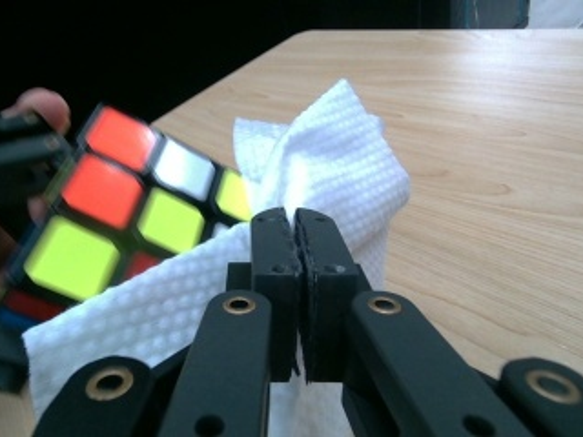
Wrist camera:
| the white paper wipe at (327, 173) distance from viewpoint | 4.5 inches. |
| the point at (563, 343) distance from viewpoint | 7.3 inches. |
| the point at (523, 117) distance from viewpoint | 12.5 inches. |
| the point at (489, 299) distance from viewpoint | 8.3 inches. |
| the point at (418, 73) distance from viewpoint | 16.4 inches. |
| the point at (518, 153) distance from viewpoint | 11.3 inches. |
